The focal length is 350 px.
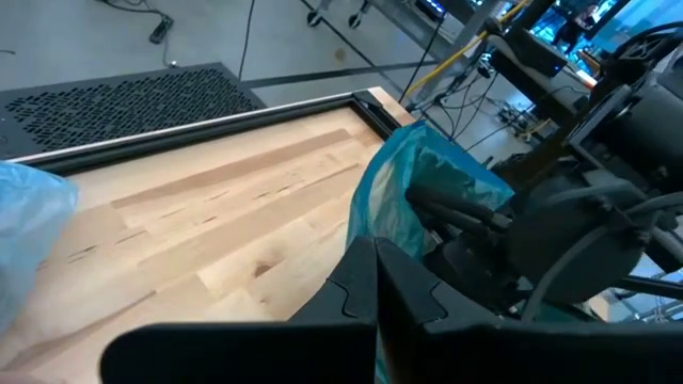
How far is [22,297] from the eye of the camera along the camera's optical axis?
29.8 centimetres

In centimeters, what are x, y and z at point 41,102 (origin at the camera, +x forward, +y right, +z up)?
(68.2, -60.5, 18.6)

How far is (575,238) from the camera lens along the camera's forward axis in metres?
0.205

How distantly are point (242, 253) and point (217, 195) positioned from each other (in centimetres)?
9.8

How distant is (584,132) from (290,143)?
0.481 m

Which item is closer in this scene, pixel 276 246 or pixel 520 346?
pixel 520 346

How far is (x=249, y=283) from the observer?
433 millimetres

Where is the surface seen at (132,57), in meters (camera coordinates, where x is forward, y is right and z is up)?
(1.804, -1.114, 0.732)

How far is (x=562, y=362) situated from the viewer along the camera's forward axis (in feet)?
0.119

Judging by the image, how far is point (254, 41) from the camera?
8.284 ft

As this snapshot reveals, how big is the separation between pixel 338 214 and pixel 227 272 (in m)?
0.212

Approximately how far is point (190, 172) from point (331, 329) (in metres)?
0.515

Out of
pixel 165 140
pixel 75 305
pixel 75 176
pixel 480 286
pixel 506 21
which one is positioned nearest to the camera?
pixel 480 286

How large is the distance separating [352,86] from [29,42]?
190.8cm

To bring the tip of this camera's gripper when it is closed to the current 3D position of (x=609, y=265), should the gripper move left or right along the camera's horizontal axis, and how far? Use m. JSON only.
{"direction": "right", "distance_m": 0.147}

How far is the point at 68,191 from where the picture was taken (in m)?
0.345

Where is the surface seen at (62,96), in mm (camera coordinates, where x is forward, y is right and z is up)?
(717, -591, 209)

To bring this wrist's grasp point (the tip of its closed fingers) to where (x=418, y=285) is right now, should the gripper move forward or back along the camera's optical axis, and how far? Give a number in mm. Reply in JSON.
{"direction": "back", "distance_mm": 37}

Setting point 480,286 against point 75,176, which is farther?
point 75,176

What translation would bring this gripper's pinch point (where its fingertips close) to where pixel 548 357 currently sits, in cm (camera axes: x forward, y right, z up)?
(-7.4, 1.1, 0.2)

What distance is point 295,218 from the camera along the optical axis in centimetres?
53.3

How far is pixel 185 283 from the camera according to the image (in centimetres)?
39.8

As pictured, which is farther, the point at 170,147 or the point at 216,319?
the point at 170,147

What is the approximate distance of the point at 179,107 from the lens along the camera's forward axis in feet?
2.789

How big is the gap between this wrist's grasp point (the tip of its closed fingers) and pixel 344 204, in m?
0.493

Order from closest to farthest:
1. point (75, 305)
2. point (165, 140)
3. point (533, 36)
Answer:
point (75, 305), point (165, 140), point (533, 36)

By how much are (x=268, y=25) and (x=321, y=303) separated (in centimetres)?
313.1
